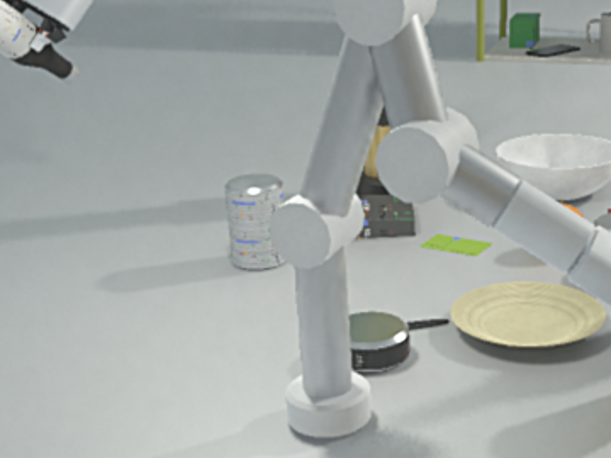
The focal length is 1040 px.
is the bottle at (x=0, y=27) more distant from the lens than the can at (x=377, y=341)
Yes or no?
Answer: Yes
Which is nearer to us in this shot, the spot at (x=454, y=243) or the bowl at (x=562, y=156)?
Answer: The spot at (x=454, y=243)
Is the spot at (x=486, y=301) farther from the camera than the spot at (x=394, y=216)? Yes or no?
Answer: No
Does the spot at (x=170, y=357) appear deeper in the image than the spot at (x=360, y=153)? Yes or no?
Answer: Yes
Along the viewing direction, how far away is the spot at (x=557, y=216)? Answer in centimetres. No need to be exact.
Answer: 77 cm
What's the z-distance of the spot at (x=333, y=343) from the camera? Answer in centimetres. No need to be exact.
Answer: 94 cm
